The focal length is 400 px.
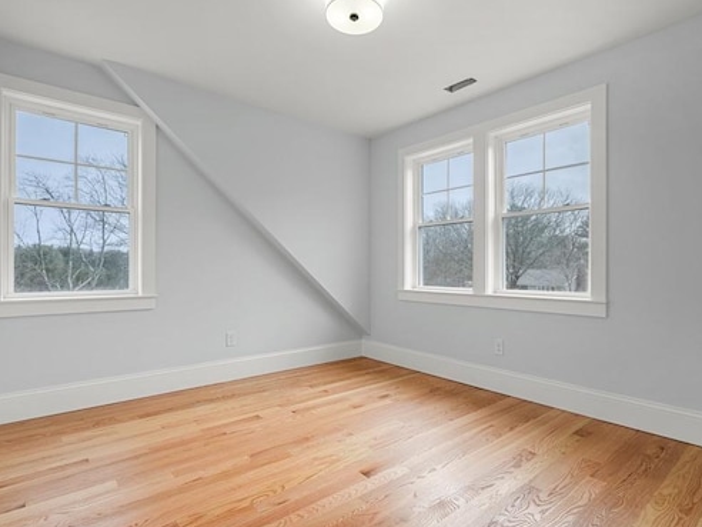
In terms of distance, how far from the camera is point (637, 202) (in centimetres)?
248

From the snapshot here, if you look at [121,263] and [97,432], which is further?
[121,263]

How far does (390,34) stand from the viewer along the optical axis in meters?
2.53

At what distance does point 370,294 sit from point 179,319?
202 centimetres

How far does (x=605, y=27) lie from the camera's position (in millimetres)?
2408

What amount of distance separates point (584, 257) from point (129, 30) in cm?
335

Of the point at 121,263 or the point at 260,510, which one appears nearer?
the point at 260,510

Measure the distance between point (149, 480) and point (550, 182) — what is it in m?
3.18

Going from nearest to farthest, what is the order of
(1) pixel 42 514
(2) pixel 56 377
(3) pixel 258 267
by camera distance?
(1) pixel 42 514 → (2) pixel 56 377 → (3) pixel 258 267

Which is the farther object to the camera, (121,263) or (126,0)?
(121,263)

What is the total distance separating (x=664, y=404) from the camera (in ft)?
7.68

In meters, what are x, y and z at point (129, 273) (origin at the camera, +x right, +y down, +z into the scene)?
(-1.75, 0.08, 3.22)

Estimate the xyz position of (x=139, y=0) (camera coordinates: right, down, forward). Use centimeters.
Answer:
(-116, -144, 228)

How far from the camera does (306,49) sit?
2.73 meters

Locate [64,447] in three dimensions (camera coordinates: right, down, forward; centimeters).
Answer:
(-161, 104, 229)

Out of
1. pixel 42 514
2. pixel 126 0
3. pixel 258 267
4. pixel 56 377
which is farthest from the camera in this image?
pixel 258 267

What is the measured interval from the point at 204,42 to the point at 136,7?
42cm

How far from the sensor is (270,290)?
3.91 metres

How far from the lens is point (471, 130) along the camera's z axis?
3.45 m

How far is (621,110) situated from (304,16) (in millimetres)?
2081

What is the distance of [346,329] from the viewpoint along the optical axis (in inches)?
178

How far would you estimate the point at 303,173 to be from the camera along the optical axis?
13.1 feet

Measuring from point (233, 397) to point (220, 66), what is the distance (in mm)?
2486
